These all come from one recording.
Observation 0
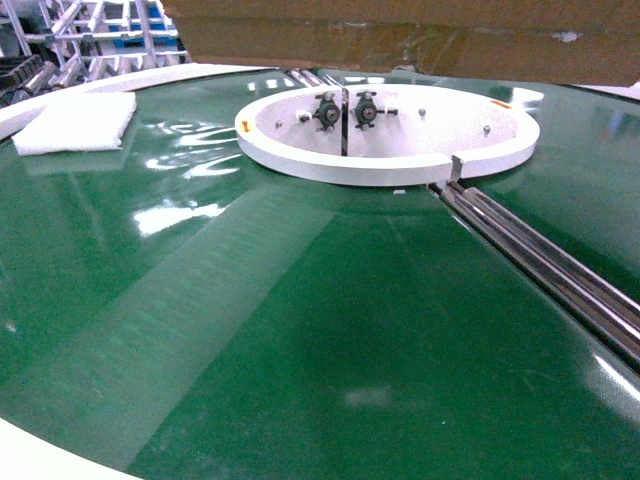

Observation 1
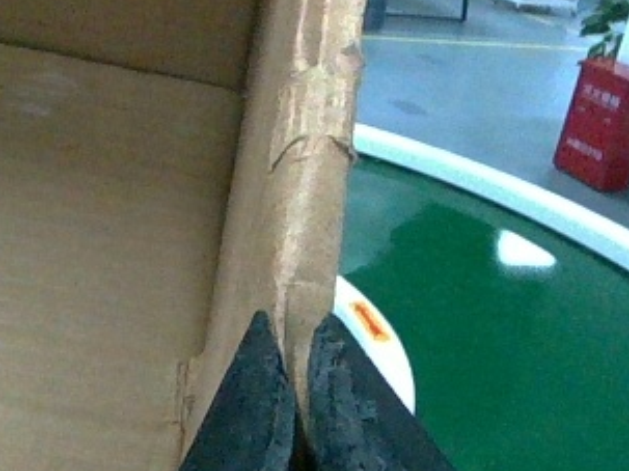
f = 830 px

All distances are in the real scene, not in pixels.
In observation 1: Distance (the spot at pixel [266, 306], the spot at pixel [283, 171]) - 24 mm
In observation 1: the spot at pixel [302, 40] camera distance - 127 mm
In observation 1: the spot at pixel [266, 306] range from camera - 100 mm
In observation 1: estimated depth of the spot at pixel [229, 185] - 319 mm
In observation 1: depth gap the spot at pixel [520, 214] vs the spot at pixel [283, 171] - 1267 mm
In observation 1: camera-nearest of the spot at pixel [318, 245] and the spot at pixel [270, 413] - the spot at pixel [270, 413]
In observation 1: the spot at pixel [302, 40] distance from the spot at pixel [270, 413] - 65 mm
